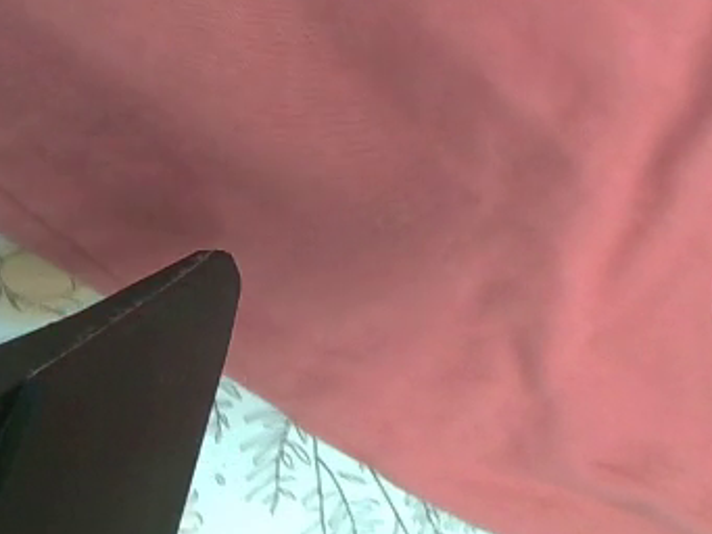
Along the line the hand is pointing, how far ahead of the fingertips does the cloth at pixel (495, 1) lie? Roughly 4.8 centimeters.
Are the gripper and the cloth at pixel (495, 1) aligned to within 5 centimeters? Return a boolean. True
